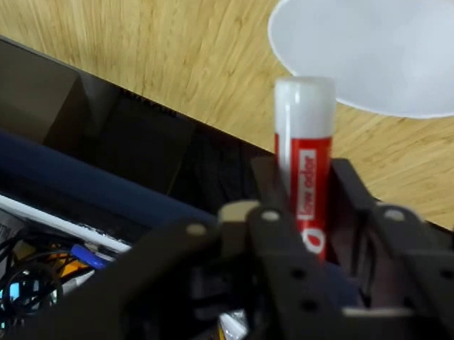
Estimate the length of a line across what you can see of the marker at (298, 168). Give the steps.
Physical span ≈ 1.5 cm
Edges: (279, 168), (329, 168)
Span in the image = 329 - 279 = 50 px
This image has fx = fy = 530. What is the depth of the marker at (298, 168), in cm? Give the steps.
Distance = focal length * physical span / span in the image = 530 * 1.5 / 50 = 15.9 cm
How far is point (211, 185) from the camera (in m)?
1.163
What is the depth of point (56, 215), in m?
0.609
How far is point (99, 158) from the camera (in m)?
1.059
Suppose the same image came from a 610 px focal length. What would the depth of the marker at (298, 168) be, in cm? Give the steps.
Distance = focal length * physical span / span in the image = 610 * 1.5 / 50 = 18.3 cm
